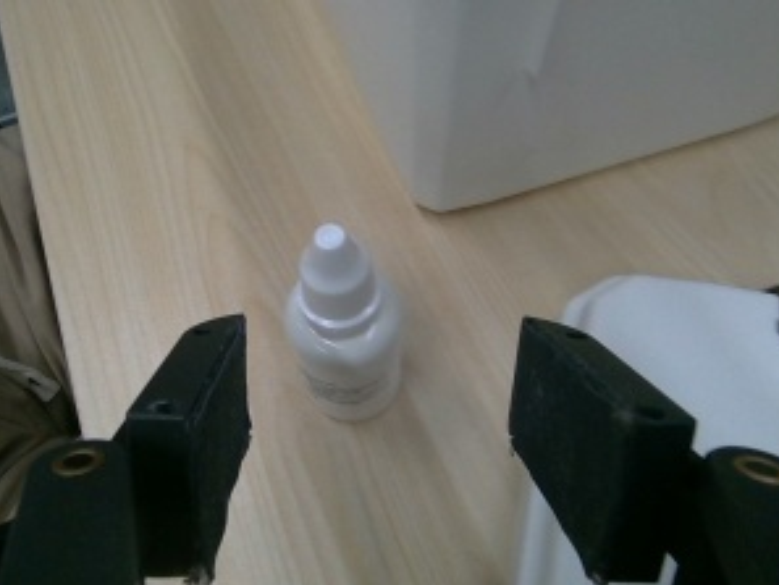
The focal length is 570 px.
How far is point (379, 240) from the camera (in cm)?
21.7
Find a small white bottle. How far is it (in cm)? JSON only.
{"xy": [342, 305], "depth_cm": 13.1}
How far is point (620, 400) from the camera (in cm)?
7.2
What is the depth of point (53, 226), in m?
0.24
